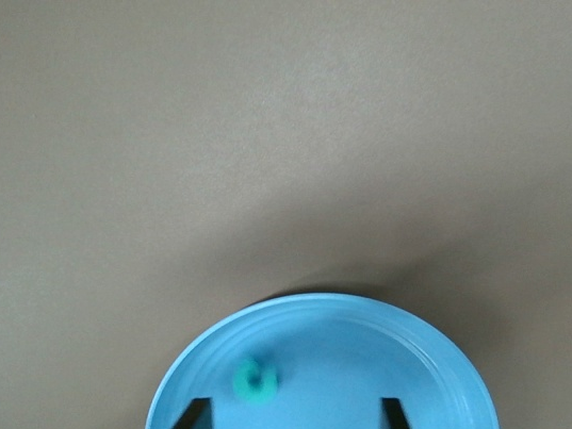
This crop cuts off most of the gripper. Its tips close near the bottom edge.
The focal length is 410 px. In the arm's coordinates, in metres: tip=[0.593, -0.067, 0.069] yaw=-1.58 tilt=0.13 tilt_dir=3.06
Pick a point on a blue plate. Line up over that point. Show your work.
Blue plate: at (446, 373)
Going straight down, the gripper lands at: (304, 343)
Offset right in the image ~ 0.079 m
Offset up in the image ~ -0.015 m
Image right, in the arm's axes = (cos(yaw), sin(yaw)) = (cos(-1.58), sin(-1.58)) = (-0.009, -1.000)
Image up, in the arm's axes = (-sin(yaw), cos(yaw)) = (1.000, -0.009)
Move = offset right * image right + offset up * image up = 0.079 * (-0.009, -1.000) + (-0.015) * (1.000, -0.009) = (-0.016, -0.079) m
Goal = tip + move = (0.593, -0.067) + (-0.016, -0.079) = (0.577, -0.146) m
Length of the move = sqrt((-0.016)**2 + (-0.079)**2) = 0.081 m
Lined up before moving (within 0.02 m)? 0.081 >= 0.02, so no
